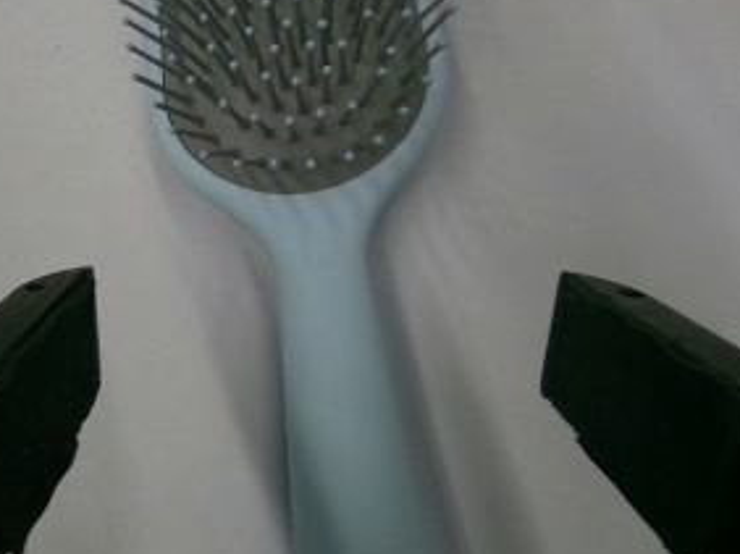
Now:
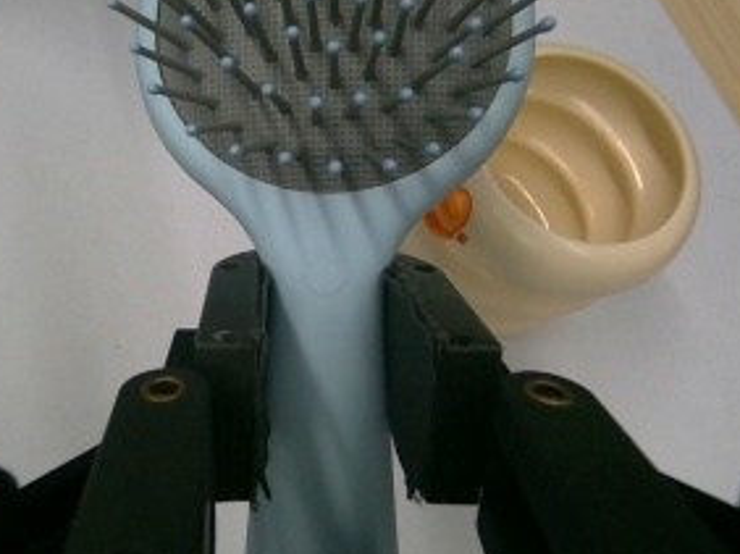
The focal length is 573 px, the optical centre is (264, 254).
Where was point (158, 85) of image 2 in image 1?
moved
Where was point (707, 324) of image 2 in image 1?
out of view
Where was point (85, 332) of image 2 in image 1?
[12, 43]
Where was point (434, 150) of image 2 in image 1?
moved
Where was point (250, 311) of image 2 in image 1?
on the gripper
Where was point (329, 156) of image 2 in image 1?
moved
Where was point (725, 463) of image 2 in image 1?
out of view
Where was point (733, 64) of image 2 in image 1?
out of view
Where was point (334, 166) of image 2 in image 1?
moved
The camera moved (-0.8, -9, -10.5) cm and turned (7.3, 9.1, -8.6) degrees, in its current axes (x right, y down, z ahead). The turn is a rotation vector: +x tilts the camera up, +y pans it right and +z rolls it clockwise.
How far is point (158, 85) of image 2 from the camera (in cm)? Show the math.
In image 1: it moved, so can't triangulate
Depth ≈ 8.5 cm
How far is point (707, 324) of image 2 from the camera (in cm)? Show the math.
In image 1: out of view, so can't triangulate
Depth ≈ 28.9 cm
